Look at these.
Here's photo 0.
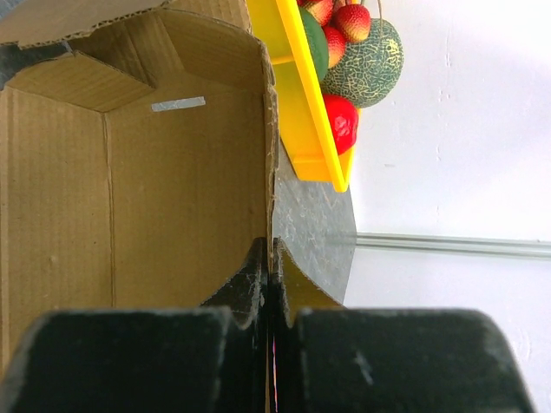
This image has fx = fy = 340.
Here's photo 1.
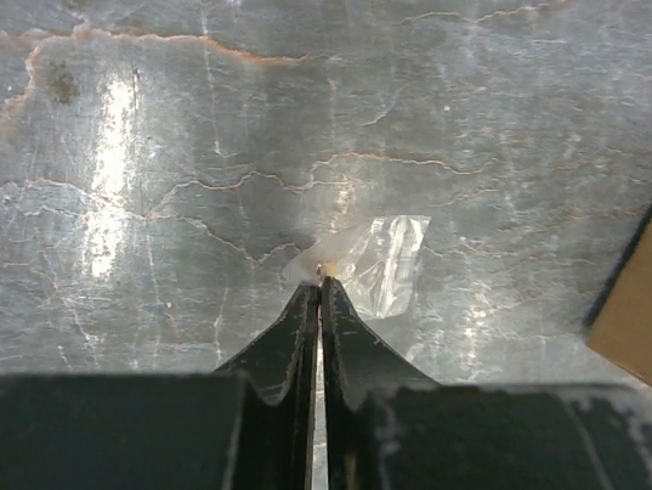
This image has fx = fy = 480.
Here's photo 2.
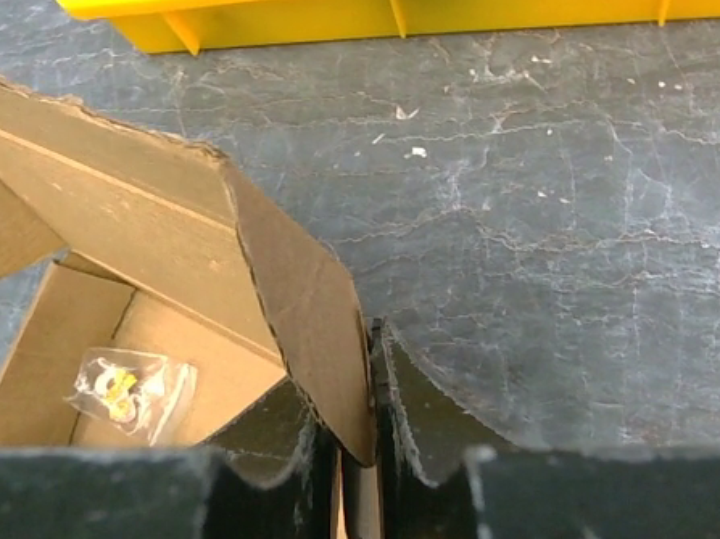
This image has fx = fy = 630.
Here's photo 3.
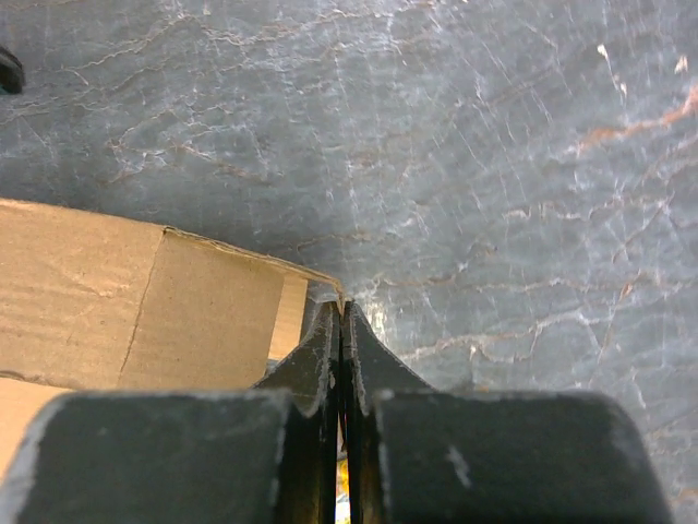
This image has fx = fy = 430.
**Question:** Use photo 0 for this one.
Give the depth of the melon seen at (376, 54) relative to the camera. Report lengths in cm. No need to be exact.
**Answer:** 40 centimetres

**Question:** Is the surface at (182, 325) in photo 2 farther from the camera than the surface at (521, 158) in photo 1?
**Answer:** yes

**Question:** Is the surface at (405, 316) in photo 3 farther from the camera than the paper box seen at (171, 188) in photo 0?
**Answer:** yes

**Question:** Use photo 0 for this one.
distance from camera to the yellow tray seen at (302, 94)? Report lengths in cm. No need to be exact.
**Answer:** 31 centimetres

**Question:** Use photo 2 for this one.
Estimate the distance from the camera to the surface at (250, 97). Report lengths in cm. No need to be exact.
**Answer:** 35 centimetres

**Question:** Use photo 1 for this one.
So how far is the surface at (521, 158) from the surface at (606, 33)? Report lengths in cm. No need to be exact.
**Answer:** 6 centimetres

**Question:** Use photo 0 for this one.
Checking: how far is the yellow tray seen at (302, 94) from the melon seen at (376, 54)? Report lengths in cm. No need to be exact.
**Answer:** 15 centimetres

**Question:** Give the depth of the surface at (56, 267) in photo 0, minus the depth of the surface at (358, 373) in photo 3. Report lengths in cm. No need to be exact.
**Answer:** 6 centimetres

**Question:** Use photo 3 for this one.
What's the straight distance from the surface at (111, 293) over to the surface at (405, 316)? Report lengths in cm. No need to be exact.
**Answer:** 15 centimetres

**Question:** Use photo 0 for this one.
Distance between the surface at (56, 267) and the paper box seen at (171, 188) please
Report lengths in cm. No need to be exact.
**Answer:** 6 centimetres

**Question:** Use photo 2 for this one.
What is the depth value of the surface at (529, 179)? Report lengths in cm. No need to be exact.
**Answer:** 29 centimetres

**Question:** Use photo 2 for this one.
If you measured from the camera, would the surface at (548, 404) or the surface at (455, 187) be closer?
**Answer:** the surface at (548, 404)

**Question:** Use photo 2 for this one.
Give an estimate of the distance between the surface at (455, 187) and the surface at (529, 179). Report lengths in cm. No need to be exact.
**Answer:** 3 centimetres

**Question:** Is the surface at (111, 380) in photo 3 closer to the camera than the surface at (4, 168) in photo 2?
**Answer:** yes

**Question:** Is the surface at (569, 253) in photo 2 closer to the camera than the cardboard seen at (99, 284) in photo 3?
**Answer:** no

